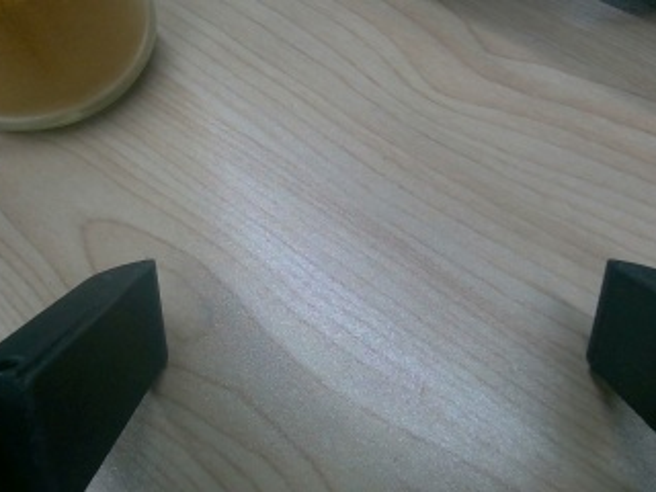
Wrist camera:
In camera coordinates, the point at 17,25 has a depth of 9 centimeters.
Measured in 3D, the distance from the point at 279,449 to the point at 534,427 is 5 centimeters.
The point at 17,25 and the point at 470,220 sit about 10 centimeters from each other.
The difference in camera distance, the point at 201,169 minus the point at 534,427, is 3 centimeters.
